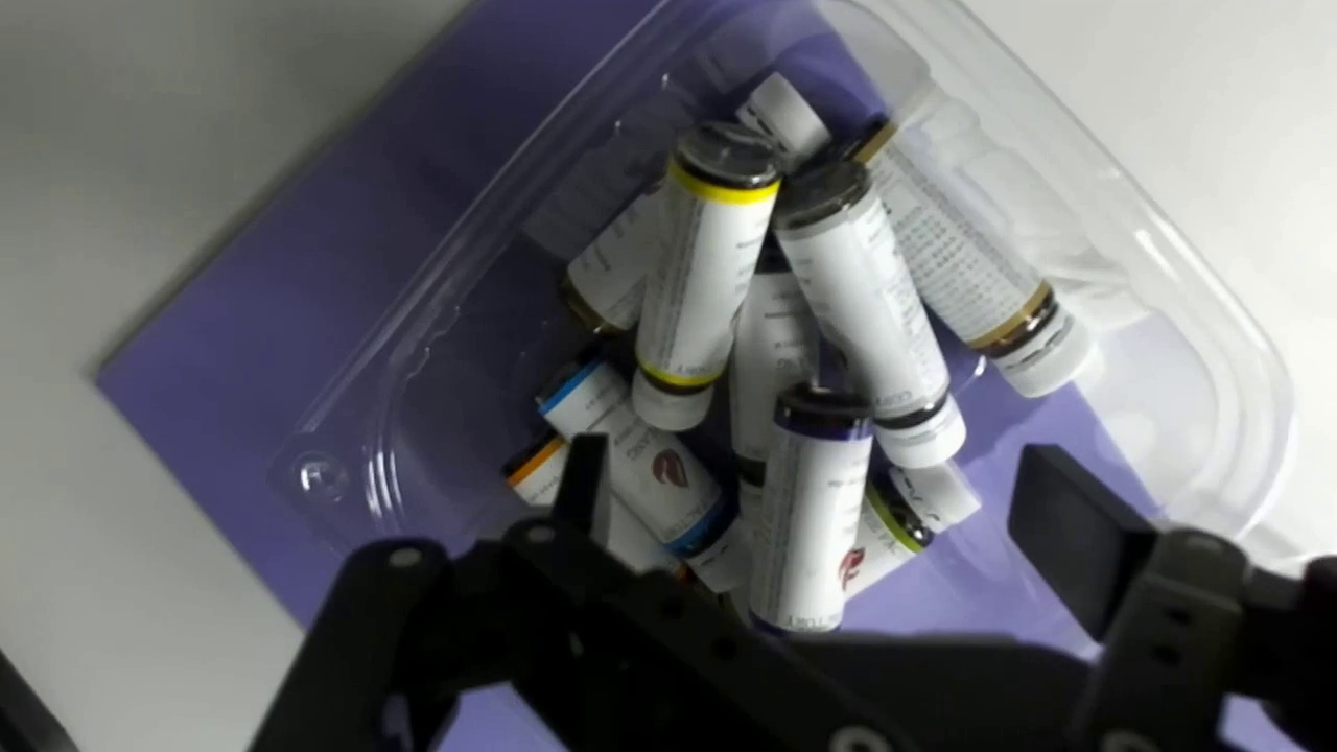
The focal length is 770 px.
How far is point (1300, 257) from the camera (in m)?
0.189
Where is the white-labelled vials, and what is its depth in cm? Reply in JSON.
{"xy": [702, 282], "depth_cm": 16.9}
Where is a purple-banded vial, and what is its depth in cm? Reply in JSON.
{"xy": [812, 523], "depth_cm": 17.9}
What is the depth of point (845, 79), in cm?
19.4
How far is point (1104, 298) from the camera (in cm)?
19.8
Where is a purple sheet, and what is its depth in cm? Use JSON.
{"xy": [261, 312], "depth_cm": 24.4}
